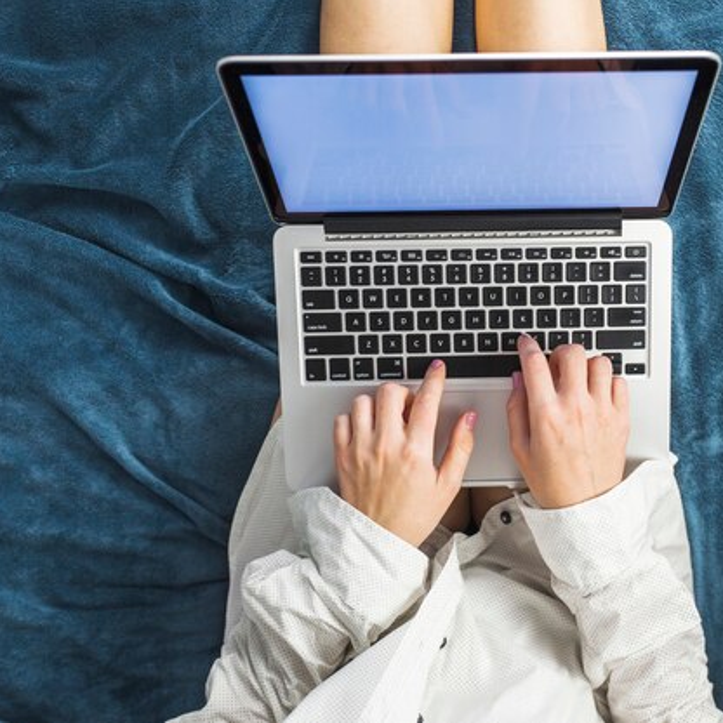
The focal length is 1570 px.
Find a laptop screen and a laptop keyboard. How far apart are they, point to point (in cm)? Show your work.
Laptop screen: pixel (468, 139), depth ≈ 113.5 cm
Laptop keyboard: pixel (468, 308), depth ≈ 119.8 cm
Offset in the image plane ≈ 12.0 cm
Depth offset = 119.8 - 113.5 = 6.3 cm
Total distance = √(offset in the image plane² + depth offset²) = √(12.0² + 6.3²) = 13.6 cm
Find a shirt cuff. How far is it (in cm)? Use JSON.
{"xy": [596, 530], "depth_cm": 113.6}
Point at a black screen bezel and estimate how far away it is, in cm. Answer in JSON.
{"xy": [464, 66], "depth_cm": 105.2}
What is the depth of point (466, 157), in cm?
115.3
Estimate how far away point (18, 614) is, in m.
1.360
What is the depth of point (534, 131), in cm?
112.6
